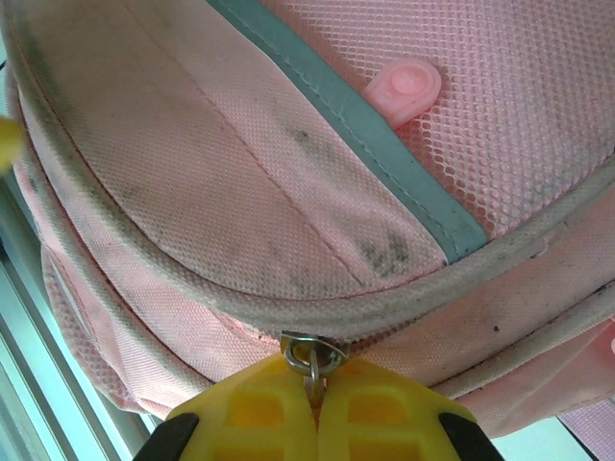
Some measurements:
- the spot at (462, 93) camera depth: 8.5 centimetres
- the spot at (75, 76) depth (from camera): 9.2 centimetres
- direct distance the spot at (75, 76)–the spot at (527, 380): 14.8 centimetres
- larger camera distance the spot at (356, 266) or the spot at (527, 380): The spot at (527, 380)
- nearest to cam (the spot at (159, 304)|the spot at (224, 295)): The spot at (224, 295)
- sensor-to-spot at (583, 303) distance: 8.9 centimetres
